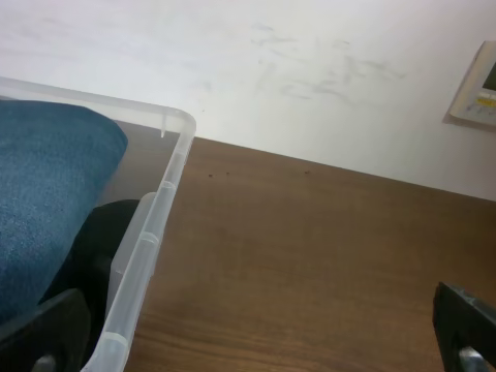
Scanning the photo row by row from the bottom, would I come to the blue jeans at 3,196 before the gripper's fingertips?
No.
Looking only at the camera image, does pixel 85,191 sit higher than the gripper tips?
Yes.
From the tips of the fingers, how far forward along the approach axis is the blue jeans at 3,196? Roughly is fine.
9 cm in the pointing direction.
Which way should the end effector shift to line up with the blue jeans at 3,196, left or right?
That's left.
